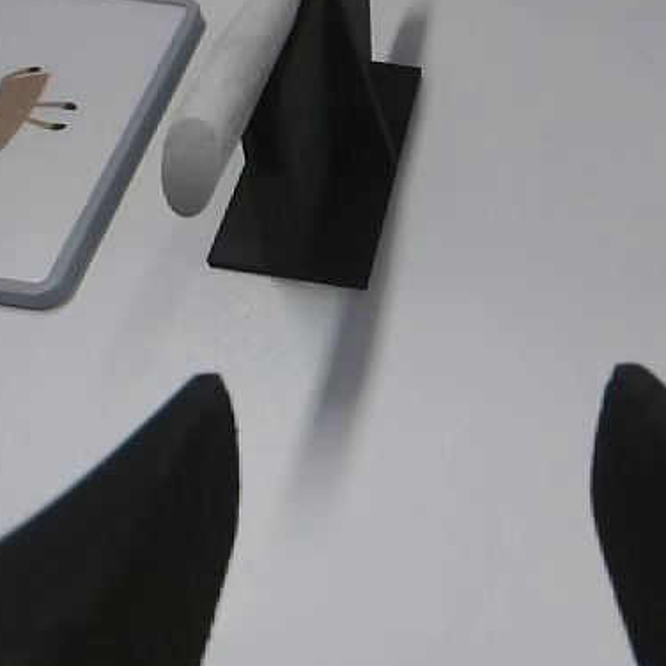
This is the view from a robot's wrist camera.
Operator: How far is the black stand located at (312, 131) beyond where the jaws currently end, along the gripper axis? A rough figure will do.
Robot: about 27 centimetres
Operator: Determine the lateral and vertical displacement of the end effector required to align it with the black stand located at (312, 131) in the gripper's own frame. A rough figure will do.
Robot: left: 4 centimetres, down: 3 centimetres
